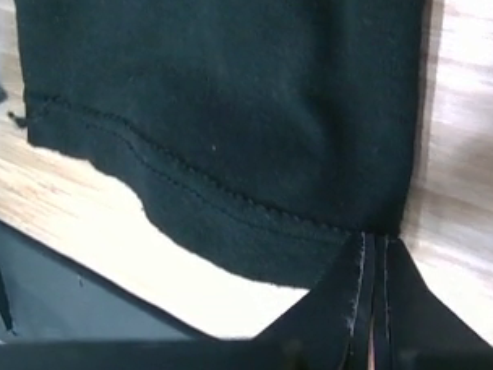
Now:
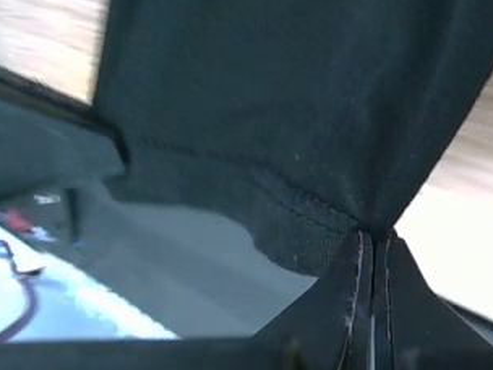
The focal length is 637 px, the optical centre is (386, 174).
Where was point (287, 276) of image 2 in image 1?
out of view
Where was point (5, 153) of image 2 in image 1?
out of view
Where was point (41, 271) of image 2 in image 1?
out of view
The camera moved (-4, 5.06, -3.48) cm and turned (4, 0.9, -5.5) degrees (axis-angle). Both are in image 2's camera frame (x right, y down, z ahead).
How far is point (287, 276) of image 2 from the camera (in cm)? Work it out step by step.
In image 1: out of view, so can't triangulate
Estimated depth ≈ 28.7 cm
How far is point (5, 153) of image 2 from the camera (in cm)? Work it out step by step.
In image 1: out of view, so can't triangulate
Estimated depth ≈ 19.8 cm
